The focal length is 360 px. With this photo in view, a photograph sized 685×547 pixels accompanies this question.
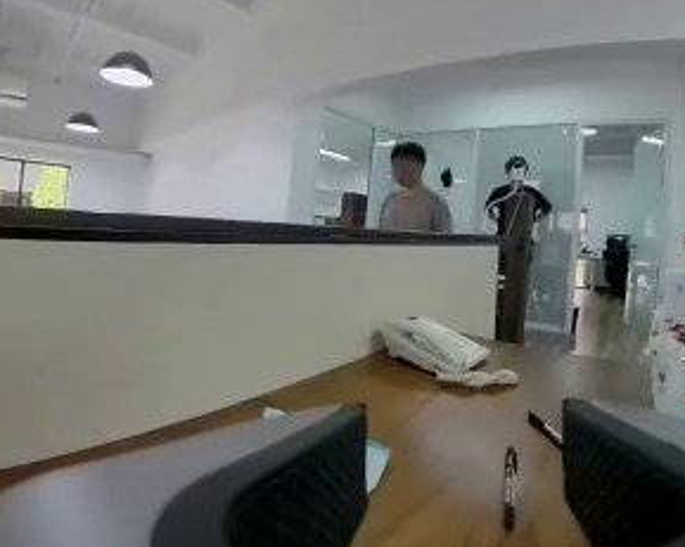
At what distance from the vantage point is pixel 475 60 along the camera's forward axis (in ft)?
6.592

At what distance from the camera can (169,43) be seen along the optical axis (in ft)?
13.804

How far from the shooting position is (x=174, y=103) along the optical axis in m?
4.990

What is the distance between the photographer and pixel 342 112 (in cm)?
423.0

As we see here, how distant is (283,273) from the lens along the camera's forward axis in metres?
0.646

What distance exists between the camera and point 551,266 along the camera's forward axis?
3.369m

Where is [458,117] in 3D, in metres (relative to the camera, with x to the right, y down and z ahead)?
(1.366, -1.980, 4.053)

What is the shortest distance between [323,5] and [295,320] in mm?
3530

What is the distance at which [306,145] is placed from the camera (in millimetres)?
3771

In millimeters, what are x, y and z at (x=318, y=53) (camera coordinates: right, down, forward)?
(-327, -1987, 3032)

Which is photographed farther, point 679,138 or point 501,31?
point 679,138

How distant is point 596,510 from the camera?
0.064 m

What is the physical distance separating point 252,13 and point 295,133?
179.8cm

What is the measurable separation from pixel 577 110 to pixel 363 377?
3908mm

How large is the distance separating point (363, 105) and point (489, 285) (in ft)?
12.390

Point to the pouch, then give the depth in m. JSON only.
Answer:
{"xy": [375, 462], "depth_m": 0.422}

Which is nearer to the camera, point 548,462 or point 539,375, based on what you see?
point 548,462

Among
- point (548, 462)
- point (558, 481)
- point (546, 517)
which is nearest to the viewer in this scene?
point (546, 517)
